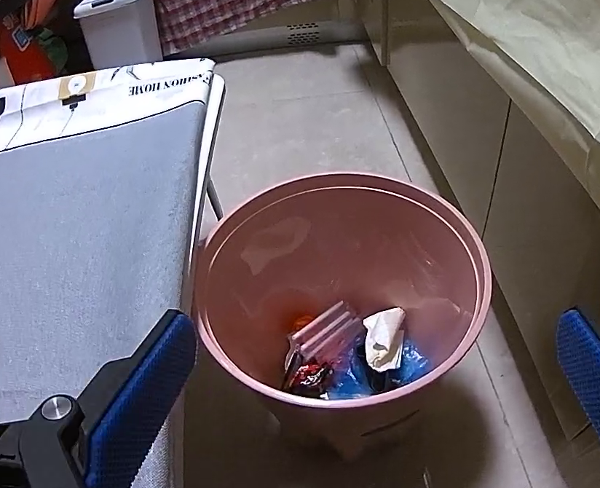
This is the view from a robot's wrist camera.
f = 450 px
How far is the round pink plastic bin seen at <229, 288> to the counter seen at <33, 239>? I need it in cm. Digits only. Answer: 20.2
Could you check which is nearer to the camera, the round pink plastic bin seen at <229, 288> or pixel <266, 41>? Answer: round pink plastic bin seen at <229, 288>
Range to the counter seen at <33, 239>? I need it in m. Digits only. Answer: 0.380
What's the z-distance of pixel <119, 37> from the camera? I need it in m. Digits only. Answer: 1.028
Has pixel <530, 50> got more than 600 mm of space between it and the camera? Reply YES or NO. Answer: NO
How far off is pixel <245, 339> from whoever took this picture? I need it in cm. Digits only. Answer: 46.6
